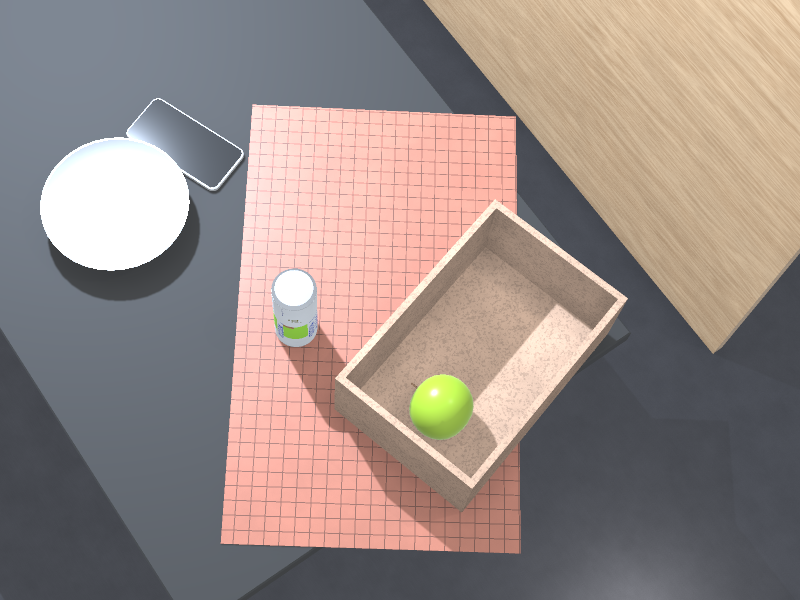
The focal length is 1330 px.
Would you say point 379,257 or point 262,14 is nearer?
point 379,257

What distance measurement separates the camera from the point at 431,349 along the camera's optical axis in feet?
5.441

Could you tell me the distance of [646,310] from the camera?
7.786 feet

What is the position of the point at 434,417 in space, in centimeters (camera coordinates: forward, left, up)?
(155.3, -4.0, -13.8)

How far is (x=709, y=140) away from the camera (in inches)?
77.56

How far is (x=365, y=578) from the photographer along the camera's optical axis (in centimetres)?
217.2

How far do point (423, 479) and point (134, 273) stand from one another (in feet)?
1.477

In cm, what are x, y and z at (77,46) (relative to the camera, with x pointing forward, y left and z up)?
(179.7, 43.7, 34.4)

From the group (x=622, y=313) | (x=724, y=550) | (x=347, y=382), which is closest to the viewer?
(x=347, y=382)

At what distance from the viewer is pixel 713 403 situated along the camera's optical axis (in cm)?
231.5

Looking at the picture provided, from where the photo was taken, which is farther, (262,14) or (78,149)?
(262,14)

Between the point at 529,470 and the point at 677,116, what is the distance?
649 mm

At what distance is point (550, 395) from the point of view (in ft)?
5.073

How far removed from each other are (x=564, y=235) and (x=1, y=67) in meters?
1.070

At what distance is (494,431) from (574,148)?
889 mm

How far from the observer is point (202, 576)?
5.067 feet

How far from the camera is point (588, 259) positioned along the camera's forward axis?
7.888 feet

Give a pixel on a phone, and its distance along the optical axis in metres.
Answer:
(187,144), 1.742 metres
